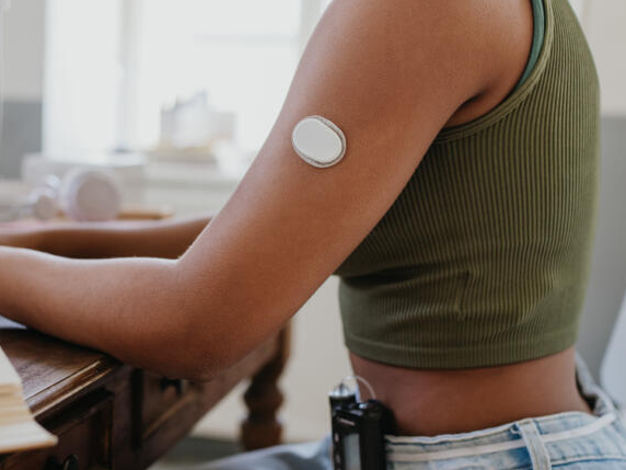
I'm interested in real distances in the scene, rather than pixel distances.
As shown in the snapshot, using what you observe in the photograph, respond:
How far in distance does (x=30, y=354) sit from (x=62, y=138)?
209 cm

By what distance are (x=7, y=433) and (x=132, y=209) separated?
1.00 m

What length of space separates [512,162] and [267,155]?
0.21m

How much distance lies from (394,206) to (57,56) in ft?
6.93

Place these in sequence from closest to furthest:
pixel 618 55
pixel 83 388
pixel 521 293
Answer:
pixel 83 388
pixel 521 293
pixel 618 55

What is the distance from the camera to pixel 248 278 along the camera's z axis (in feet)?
1.97

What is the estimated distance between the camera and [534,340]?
735 mm

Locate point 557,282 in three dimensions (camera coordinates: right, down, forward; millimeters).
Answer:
(209, 41, 739)

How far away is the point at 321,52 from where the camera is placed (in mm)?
624

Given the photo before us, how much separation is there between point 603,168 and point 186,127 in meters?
1.20

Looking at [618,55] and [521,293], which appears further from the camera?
[618,55]

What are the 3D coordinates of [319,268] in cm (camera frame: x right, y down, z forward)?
(0, 2, 61)

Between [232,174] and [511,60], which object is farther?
[232,174]

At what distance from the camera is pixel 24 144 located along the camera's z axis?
2513 millimetres

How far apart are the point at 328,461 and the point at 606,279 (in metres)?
1.63

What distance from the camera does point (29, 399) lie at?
54 centimetres

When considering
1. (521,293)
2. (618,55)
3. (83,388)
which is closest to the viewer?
(83,388)

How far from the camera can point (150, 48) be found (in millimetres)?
2737

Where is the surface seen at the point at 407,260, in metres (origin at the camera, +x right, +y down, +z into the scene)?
(0.08, 0.02, 0.71)

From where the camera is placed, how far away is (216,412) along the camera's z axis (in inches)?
102

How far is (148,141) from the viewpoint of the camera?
109 inches

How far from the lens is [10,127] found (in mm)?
2511

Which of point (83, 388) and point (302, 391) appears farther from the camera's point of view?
point (302, 391)
